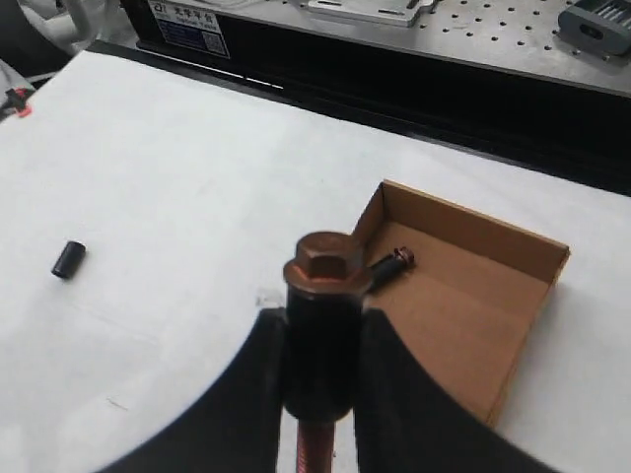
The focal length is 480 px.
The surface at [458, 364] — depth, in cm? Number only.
33.1

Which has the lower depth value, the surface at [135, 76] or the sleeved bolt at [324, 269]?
sleeved bolt at [324, 269]

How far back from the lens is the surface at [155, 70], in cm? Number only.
59.0

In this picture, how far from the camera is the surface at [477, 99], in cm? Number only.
46.3

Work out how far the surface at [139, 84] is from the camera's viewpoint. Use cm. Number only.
57.9

